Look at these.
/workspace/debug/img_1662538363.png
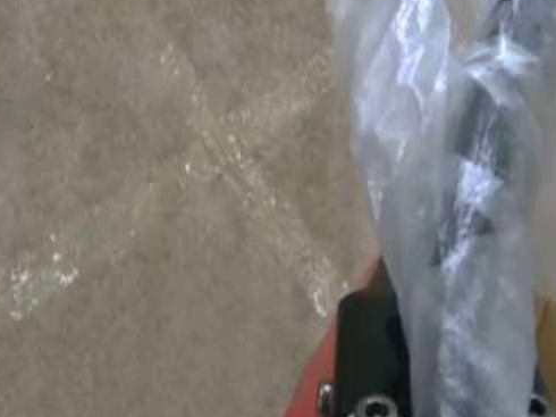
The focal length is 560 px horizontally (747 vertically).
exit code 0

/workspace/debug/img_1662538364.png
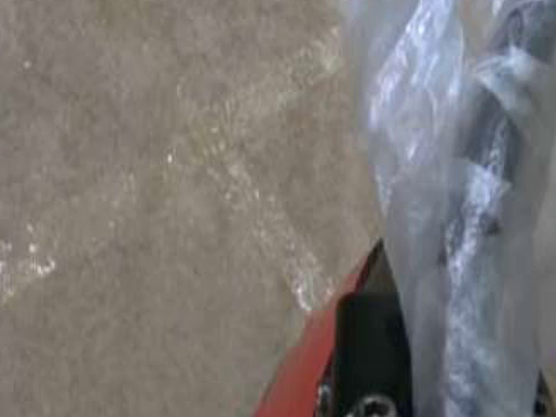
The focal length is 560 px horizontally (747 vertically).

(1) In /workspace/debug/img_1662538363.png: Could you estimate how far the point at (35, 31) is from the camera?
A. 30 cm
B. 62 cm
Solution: B
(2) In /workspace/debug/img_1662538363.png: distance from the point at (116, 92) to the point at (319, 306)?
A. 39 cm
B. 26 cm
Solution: B
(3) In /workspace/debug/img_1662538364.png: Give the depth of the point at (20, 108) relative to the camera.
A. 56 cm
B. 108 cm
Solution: A
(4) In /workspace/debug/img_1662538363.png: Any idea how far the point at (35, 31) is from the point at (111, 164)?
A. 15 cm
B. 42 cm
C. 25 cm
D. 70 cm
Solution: A
